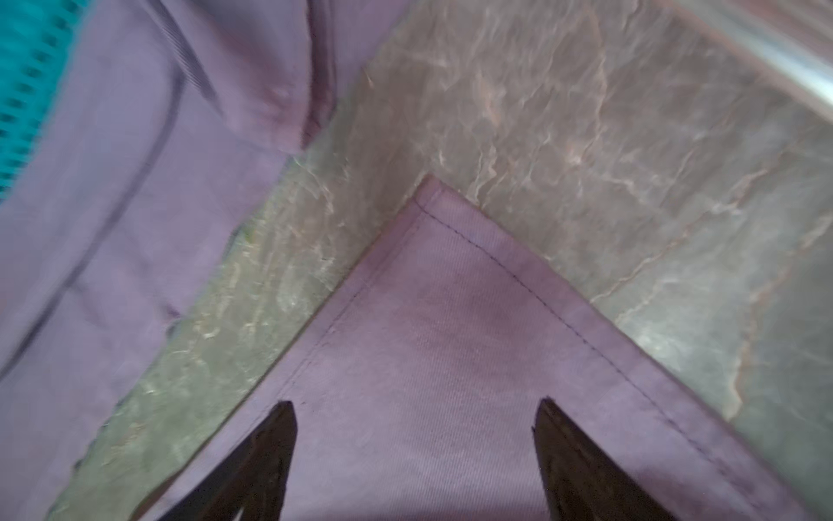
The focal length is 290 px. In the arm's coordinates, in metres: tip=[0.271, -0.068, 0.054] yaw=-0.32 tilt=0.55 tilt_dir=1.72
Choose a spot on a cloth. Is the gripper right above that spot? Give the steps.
Cloth: pixel (418, 373)
Where the gripper would land: (440, 371)
Gap right in the picture: about -0.011 m
Gap up in the picture: about -0.002 m
Picture right, in the arm's axes = (cos(yaw), sin(yaw)) = (cos(-0.32), sin(-0.32)) = (0.949, -0.315)
Picture up, in the arm's axes = (-sin(yaw), cos(yaw)) = (0.315, 0.949)
Move = gap right * picture right + gap up * picture up = -0.011 * (0.949, -0.315) + (-0.002) * (0.315, 0.949) = (-0.011, 0.002) m
Target = tip + move = (0.271, -0.068) + (-0.011, 0.002) = (0.260, -0.066) m
Length of the move = sqrt((-0.011)^2 + 0.002^2) = 0.011 m
Lined up (within 0.02 m)? 0.011 < 0.02, so yes
